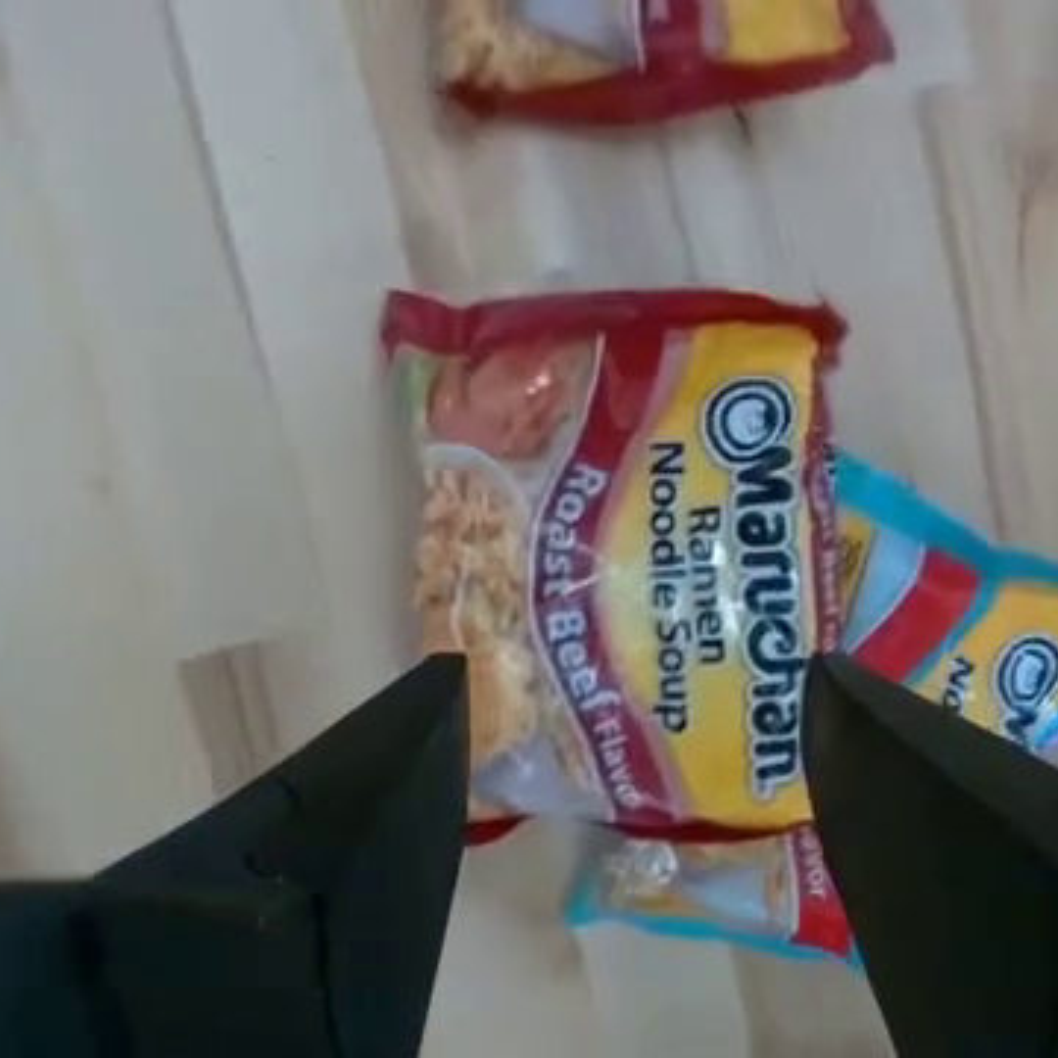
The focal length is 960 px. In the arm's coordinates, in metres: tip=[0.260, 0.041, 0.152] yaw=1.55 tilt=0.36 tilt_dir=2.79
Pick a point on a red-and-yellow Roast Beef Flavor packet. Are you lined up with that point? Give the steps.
Red-and-yellow Roast Beef Flavor packet: pixel (612, 574)
Spot straight below the gripper: (531, 601)
Offset right in the image ≈ 0.020 m
Offset up in the image ≈ 0.007 m
Image right, in the arm's axes = (cos(yaw), sin(yaw)) = (cos(1.55), sin(1.55)) = (0.021, 1.000)
Image up, in the arm's axes = (-sin(yaw), cos(yaw)) = (-1.000, 0.021)
Move = offset right · image right + offset up · image up = 0.020 · (0.021, 1.000) + 0.007 · (-1.000, 0.021) = (-0.007, 0.020) m
New position = tip + move = (0.260, 0.041) + (-0.007, 0.020) = (0.253, 0.061) m
Length of the move = √((-0.007)² + 0.020²) = 0.021 m
Lined up (within 0.02 m)? 0.021 ≥ 0.02, so no
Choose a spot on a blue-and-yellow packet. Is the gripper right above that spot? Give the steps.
Blue-and-yellow packet: pixel (1012, 636)
Spot straight below the gripper: (531, 601)
Offset right in the image ≈ 0.129 m
Offset up in the image ≈ -0.010 m
Image right, in the arm's axes = (cos(yaw), sin(yaw)) = (cos(1.55), sin(1.55)) = (0.021, 1.000)
Image up, in the arm's axes = (-sin(yaw), cos(yaw)) = (-1.000, 0.021)
Move = offset right · image right + offset up · image up = 0.129 · (0.021, 1.000) + (-0.010) · (-1.000, 0.021) = (0.013, 0.129) m
New position = tip + move = (0.260, 0.041) + (0.013, 0.129) = (0.273, 0.170) m
Length of the move = √(0.013² + 0.129²) = 0.130 m
Lined up (within 0.02 m)? 0.130 ≥ 0.02, so no
